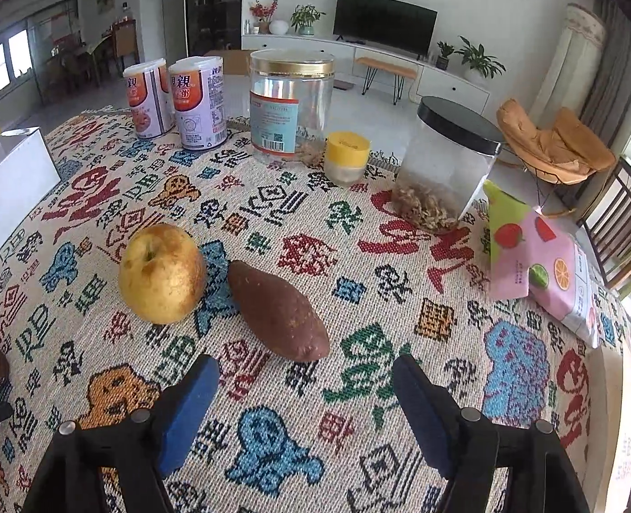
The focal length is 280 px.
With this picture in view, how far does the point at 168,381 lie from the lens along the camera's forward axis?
15.0 centimetres

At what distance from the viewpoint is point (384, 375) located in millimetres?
171

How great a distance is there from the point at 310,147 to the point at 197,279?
0.201 m

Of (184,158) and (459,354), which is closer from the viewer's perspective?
(459,354)

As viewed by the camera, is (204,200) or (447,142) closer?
(447,142)

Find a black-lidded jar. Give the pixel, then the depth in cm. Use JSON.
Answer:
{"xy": [449, 167], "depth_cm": 21.9}

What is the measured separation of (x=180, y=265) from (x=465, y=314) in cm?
22.0

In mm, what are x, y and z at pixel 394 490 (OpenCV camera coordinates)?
(51, 141, 121)

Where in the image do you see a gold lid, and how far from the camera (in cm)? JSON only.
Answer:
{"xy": [292, 66], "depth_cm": 22.3}

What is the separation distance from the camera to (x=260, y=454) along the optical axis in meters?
0.131

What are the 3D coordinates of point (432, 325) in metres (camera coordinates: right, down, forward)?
(0.092, 0.052, 0.200)

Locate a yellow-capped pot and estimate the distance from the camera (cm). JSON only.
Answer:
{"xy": [346, 158], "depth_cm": 26.7}

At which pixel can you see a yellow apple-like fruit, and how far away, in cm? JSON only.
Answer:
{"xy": [162, 273], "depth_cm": 14.8}

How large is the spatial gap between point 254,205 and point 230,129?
176 mm

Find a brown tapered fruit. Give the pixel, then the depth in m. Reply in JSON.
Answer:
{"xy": [278, 311], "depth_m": 0.158}

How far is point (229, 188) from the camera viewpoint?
0.273m

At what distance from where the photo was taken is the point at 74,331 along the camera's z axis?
0.157 meters

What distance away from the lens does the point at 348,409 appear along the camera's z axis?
155 millimetres

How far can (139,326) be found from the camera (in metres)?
0.171

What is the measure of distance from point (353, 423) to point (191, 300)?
13.0cm

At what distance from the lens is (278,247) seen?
0.230 metres

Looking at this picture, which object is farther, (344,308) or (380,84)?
(380,84)
